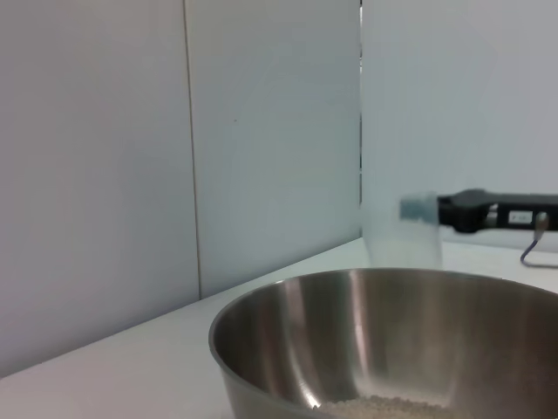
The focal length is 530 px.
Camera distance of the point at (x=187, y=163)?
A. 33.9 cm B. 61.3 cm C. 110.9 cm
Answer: B
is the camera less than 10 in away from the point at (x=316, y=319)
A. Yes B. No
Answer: B
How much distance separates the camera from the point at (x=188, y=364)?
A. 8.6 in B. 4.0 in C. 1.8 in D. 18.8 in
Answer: D
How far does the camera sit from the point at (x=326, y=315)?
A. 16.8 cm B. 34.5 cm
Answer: B
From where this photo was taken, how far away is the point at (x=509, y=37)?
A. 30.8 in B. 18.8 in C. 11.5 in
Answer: A
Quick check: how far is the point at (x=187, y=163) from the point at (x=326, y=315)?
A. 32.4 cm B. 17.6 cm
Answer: A
